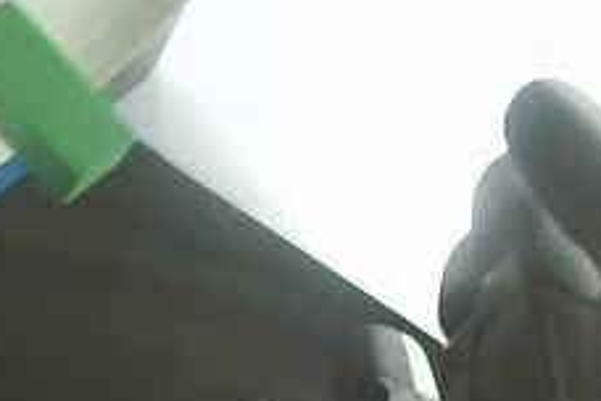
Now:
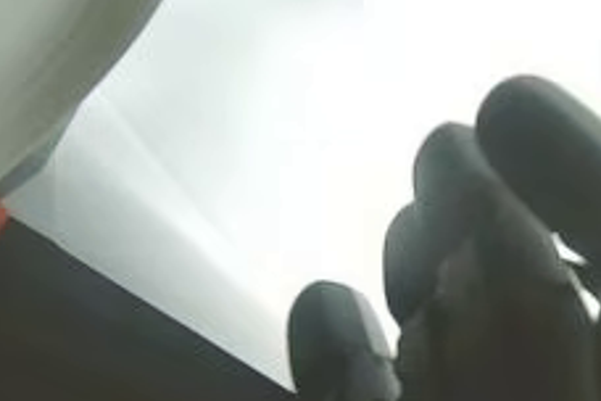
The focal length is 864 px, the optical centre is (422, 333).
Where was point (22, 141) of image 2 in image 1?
[135, 35]
